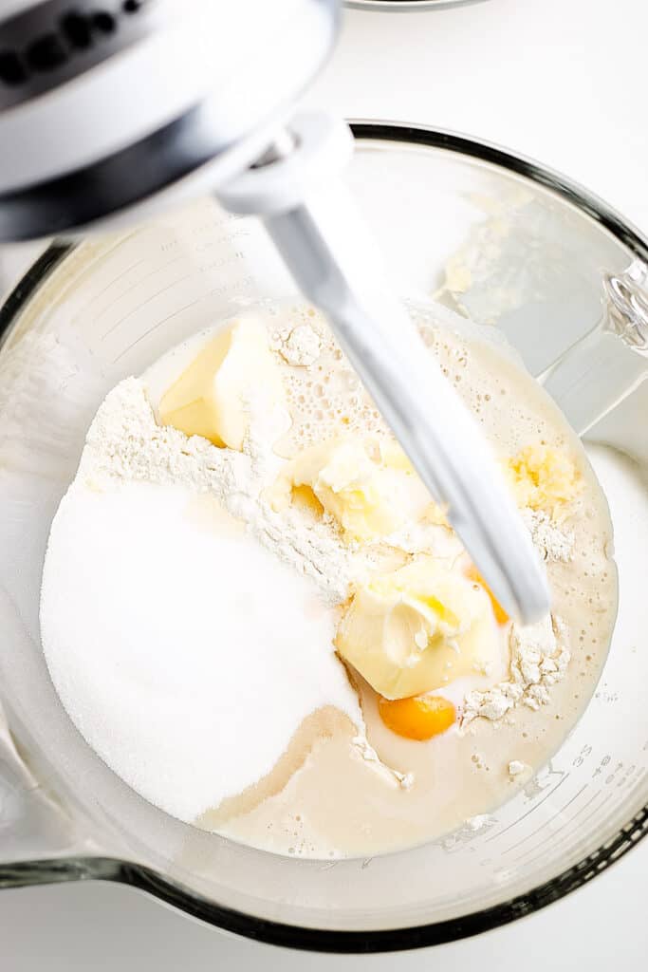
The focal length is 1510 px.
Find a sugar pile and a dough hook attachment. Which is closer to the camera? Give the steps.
Sugar pile: pixel (180, 616), depth ≈ 49.9 cm
Dough hook attachment: pixel (389, 350), depth ≈ 32.8 cm
Comparison: 32.8 < 49.9
Closer to the camera: dough hook attachment
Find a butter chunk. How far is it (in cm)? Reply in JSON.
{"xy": [418, 629], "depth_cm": 46.8}
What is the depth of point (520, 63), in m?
0.544
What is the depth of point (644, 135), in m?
0.545
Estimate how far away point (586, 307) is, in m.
0.522
